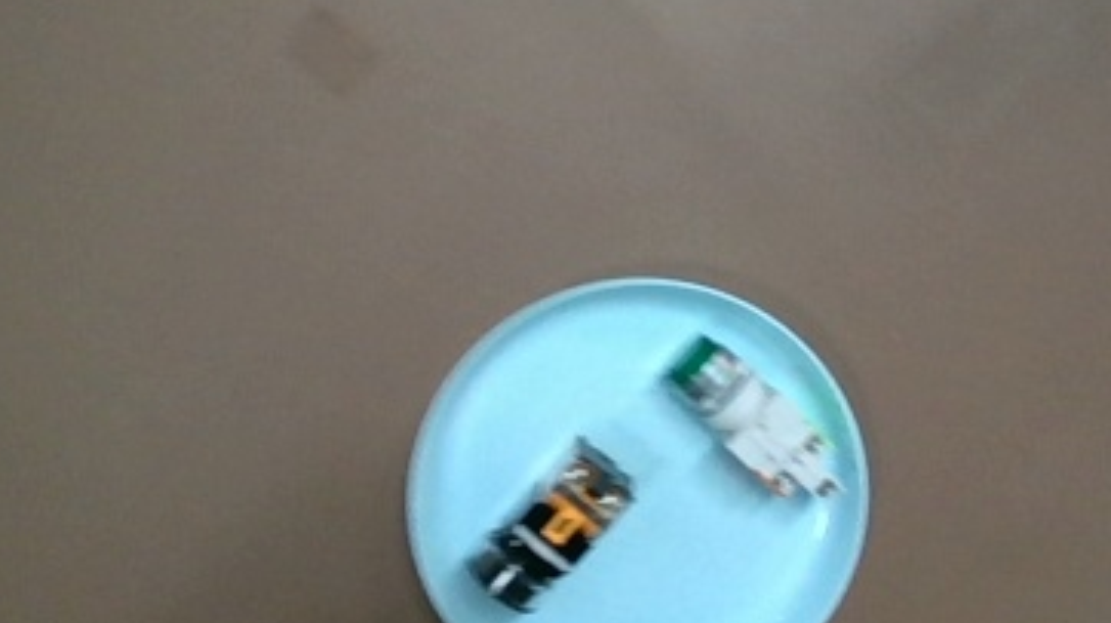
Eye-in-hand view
Q1. Is it a mistake to try to cover the blue plate at (x=716, y=578) with a cloth cut exactly to the outline of the component at (x=762, y=428)?
A1. yes

Q2. Would a negative result for the width of the blue plate at (x=716, y=578) minus the width of the component at (x=762, y=428) indicate a calculation mistake?
A2. yes

